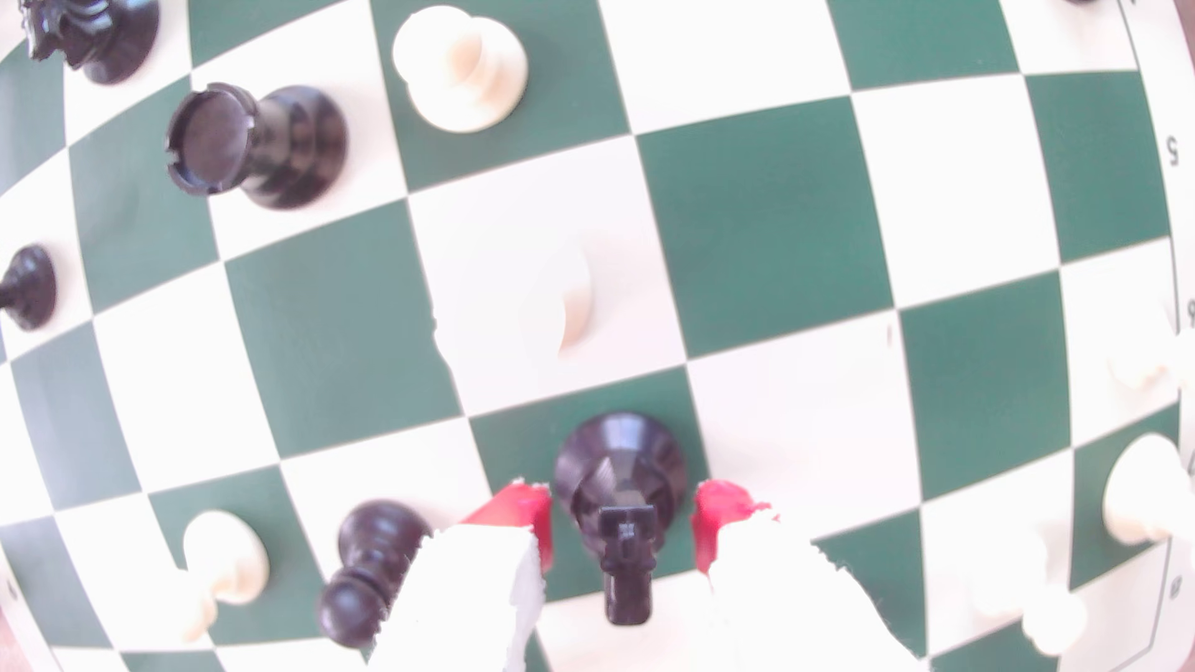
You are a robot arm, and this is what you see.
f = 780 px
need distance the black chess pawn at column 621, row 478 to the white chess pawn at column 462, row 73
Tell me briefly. approx 5.8 cm
